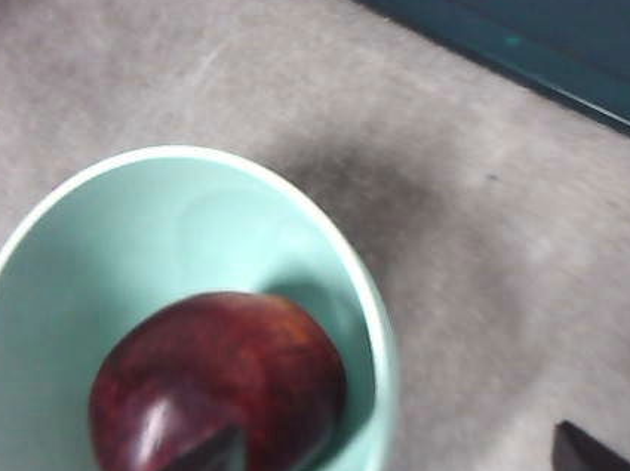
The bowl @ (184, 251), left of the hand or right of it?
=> left
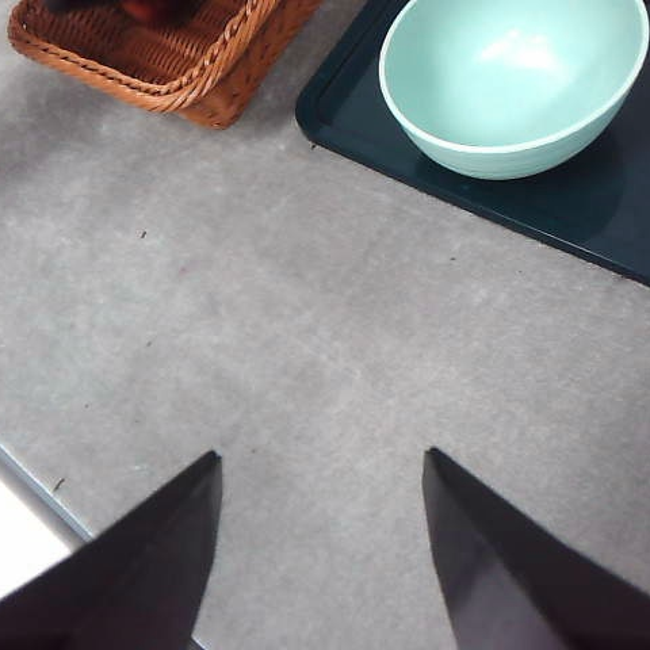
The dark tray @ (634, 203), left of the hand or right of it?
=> right
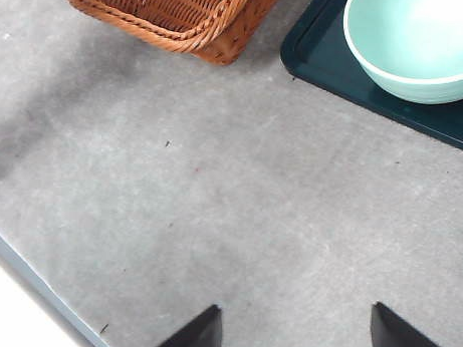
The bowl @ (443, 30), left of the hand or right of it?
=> right
